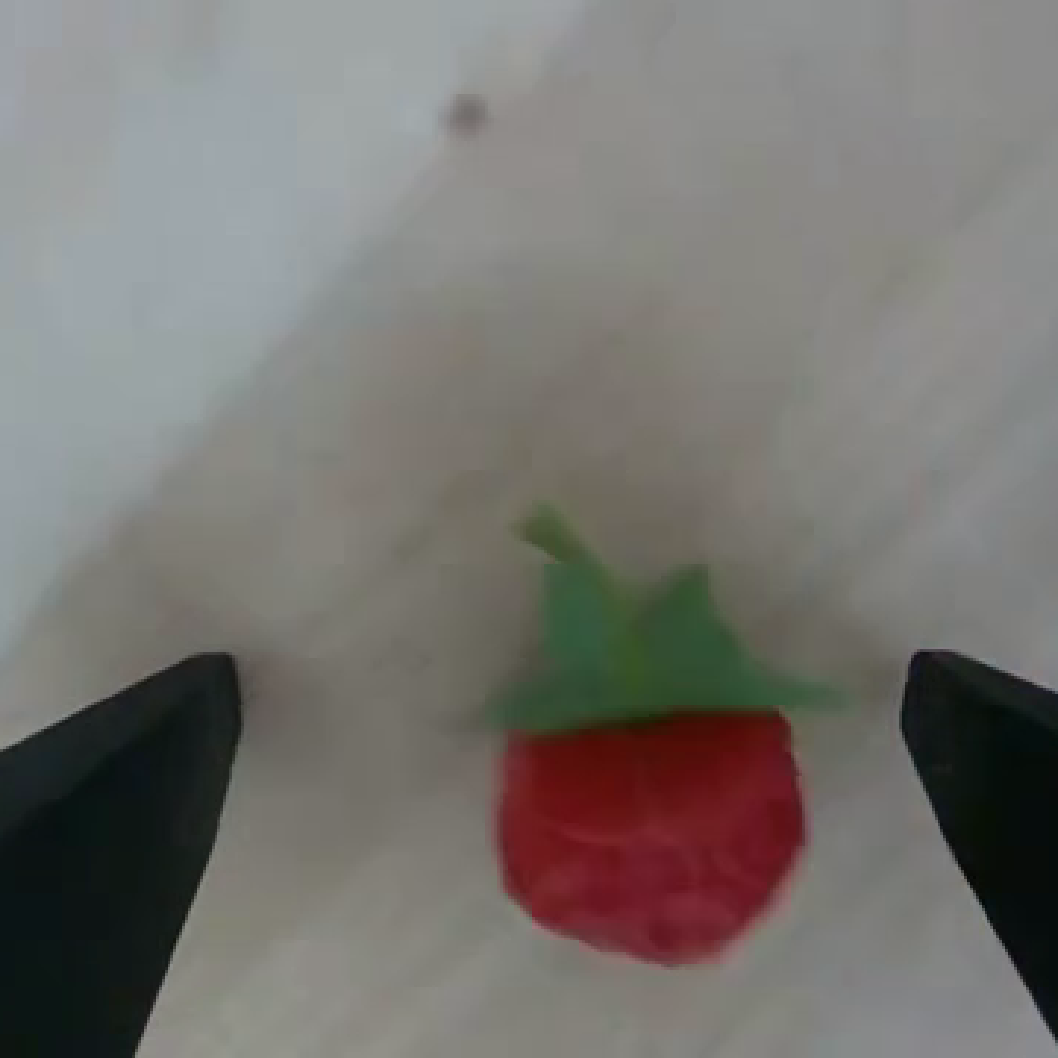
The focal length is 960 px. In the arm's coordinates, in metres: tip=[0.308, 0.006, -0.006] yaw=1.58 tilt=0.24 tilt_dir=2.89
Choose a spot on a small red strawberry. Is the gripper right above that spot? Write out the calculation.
Small red strawberry: at (653, 818)
Spot straight below the gripper: (580, 704)
Offset right in the picture ≈ 0.002 m
Offset up in the picture ≈ -0.004 m
Picture right, in the arm's axes = (cos(yaw), sin(yaw)) = (cos(1.58), sin(1.58)) = (-0.009, 1.000)
Picture up, in the arm's axes = (-sin(yaw), cos(yaw)) = (-1.000, -0.009)
Move = offset right × picture right + offset up × picture up = 0.002 × (-0.009, 1.000) + (-0.004) × (-1.000, -0.009) = (0.004, 0.002) m
New position = tip + move = (0.308, 0.006) + (0.004, 0.002) = (0.312, 0.008) m
Distance to move = √(0.004² + 0.002²) = 0.004 m
Lined up (within 0.02 m)? 0.004 < 0.02, so yes
